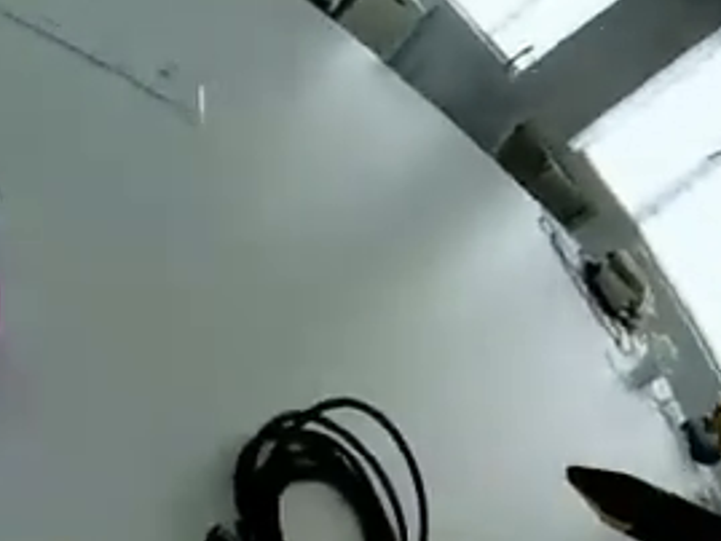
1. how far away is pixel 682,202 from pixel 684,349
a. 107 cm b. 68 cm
b.
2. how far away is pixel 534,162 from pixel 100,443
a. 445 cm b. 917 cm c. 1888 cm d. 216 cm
d.
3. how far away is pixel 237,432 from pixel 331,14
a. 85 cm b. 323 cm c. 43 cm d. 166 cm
b.
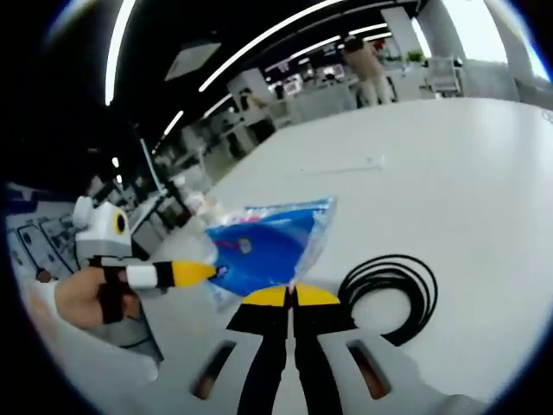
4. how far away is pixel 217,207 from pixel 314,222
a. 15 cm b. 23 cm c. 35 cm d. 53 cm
c.
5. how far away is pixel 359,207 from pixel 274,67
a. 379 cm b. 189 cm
a.
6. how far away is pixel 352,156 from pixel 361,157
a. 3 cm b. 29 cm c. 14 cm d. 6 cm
a.
